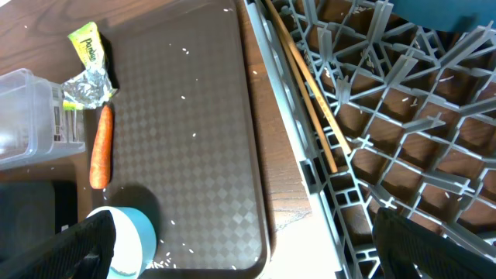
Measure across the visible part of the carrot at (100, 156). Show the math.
Actual span ≈ 13.2 cm
Edge pixels: (99, 188), (103, 108)
Span in pixels = √((103 − 99)² + (188 − 108)²) = 80 px
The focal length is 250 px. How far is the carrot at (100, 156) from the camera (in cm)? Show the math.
Depth = focal length × actual span / span in pixels = 250 × 13.2 / 80 = 41.2 cm
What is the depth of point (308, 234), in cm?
30.9
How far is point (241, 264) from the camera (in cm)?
33.4
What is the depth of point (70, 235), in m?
0.07
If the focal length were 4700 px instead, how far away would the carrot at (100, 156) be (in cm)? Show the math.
Depth = focal length × actual span / span in pixels = 4700 × 13.2 / 80 = 775.5 cm
